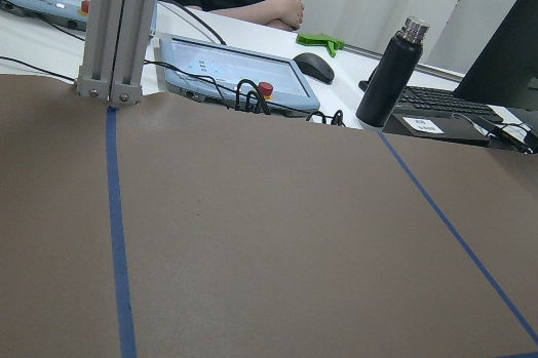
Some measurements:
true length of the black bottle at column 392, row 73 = 22.7 cm.
